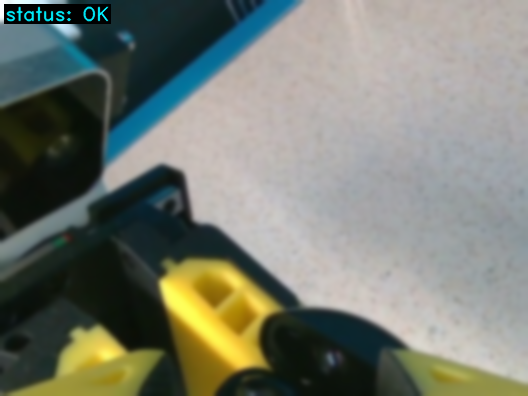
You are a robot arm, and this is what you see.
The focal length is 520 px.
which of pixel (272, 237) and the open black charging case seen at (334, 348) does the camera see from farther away Pixel (272, 237)
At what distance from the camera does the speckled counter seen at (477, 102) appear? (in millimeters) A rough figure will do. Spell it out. Five hundred thirty-seven millimetres
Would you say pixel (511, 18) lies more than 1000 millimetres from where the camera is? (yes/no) No
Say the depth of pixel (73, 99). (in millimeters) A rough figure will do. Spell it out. One hundred twelve millimetres
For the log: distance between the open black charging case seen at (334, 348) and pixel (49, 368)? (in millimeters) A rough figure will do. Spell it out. Sixty-three millimetres
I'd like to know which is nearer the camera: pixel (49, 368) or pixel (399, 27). Pixel (49, 368)
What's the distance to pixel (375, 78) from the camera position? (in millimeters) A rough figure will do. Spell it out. Six hundred eleven millimetres
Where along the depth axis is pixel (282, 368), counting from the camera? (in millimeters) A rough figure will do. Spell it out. One hundred nine millimetres
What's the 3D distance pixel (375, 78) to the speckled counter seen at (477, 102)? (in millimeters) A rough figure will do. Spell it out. One hundred twenty-six millimetres
